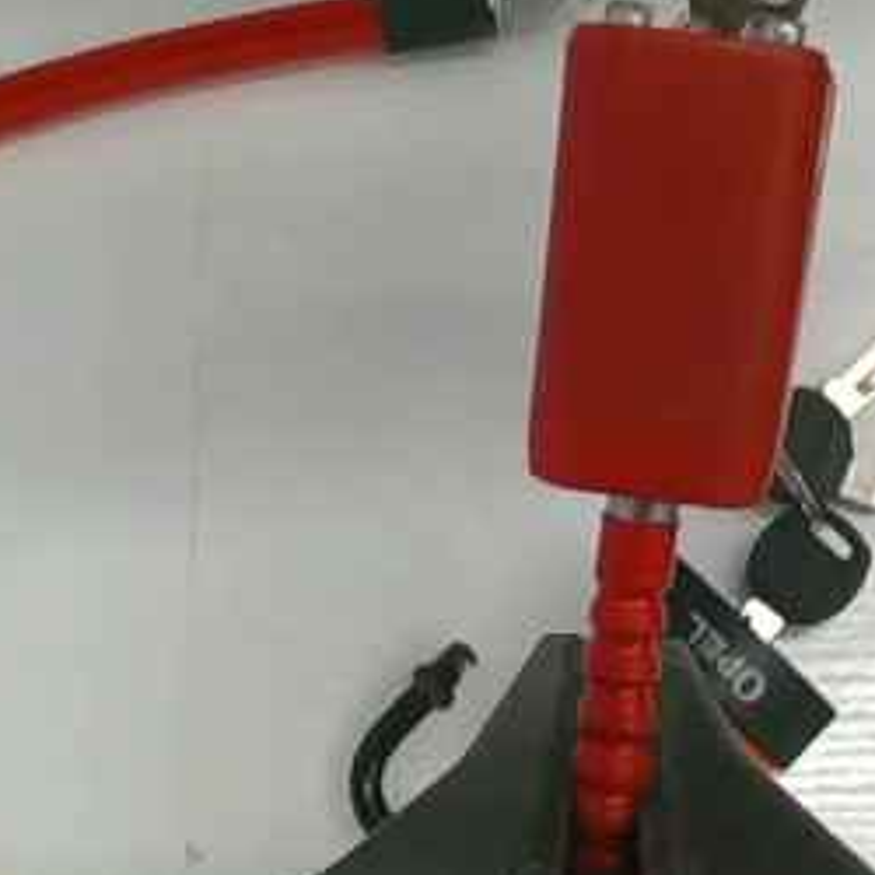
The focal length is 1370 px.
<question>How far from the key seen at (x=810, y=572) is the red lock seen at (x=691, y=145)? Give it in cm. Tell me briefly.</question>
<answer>Looks like 19.1 cm.</answer>
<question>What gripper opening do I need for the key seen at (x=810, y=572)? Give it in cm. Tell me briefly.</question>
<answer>2.4 cm or so.</answer>
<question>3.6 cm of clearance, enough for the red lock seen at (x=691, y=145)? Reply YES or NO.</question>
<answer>YES.</answer>
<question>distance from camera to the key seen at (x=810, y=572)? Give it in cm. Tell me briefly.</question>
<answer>Depth: 27.1 cm.</answer>
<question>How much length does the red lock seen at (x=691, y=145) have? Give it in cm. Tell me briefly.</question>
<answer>Approximately 3.0 cm.</answer>
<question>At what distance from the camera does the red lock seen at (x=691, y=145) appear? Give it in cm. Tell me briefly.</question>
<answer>It's 8.7 cm away.</answer>
